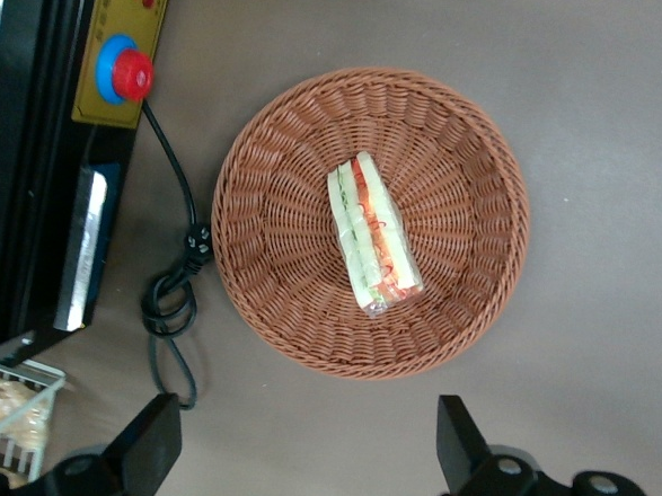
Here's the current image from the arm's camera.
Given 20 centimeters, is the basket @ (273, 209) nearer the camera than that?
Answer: No.
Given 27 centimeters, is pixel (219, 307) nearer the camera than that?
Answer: No.
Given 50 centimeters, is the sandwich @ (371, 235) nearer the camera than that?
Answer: Yes.
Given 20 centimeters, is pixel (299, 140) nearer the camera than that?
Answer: No.
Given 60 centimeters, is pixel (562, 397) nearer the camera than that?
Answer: Yes.
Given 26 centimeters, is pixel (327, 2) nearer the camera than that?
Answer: No.
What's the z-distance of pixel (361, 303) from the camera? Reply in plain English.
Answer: In camera coordinates, pixel (361, 303) has a depth of 34.1 centimeters.
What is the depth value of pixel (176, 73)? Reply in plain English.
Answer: From where the picture was taken, pixel (176, 73) is about 45.0 centimeters away.
